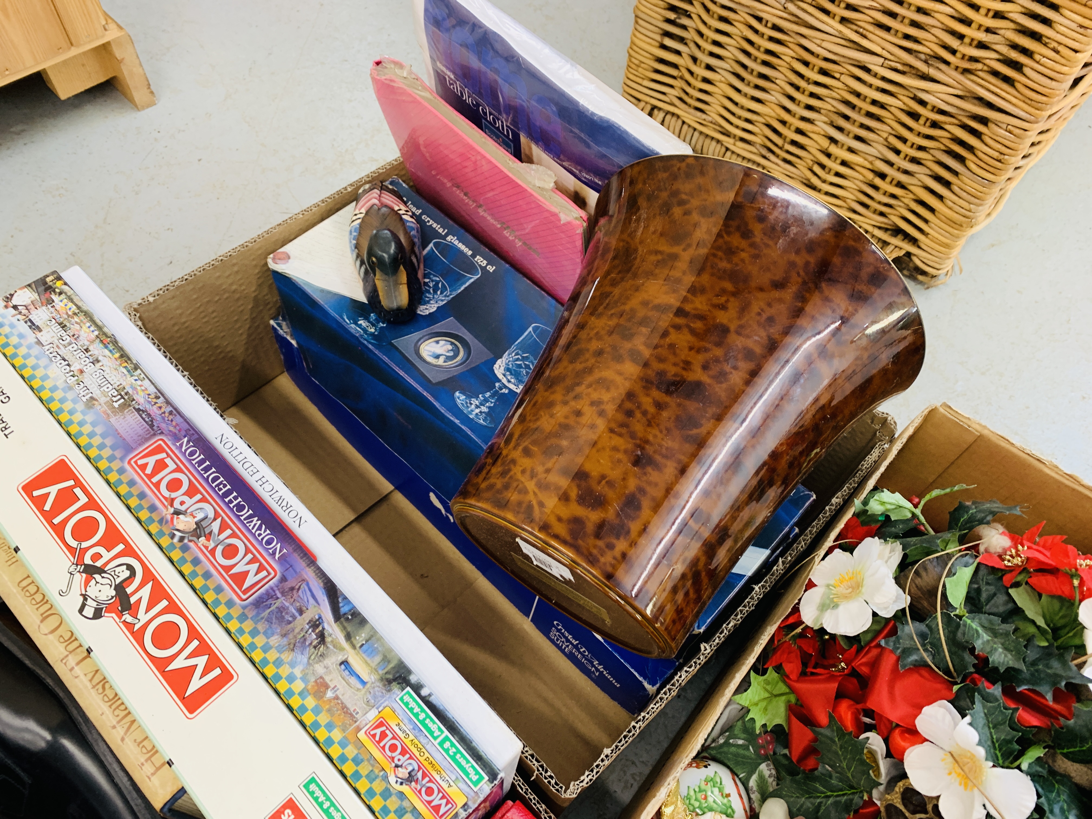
gripper aperture needed for the carved wooden duck figurine (cm)?
The width across the carved wooden duck figurine works out to 4.7 centimeters.
What is the true 3D distance from the tortoiseshell effect vase @ (687, 391) to the carved wooden duck figurine @ (389, 253) (cm)?
The vector from the tortoiseshell effect vase @ (687, 391) to the carved wooden duck figurine @ (389, 253) has a length of 26.9 centimeters.
Which has the larger depth value, the carved wooden duck figurine or the tortoiseshell effect vase @ (687, 391)?
Of the pair the carved wooden duck figurine and the tortoiseshell effect vase @ (687, 391), the one farther out is the carved wooden duck figurine.
Check the length of the tortoiseshell effect vase @ (687, 391). [cm]
End to end, the tortoiseshell effect vase @ (687, 391) spans about 26.4 centimeters.
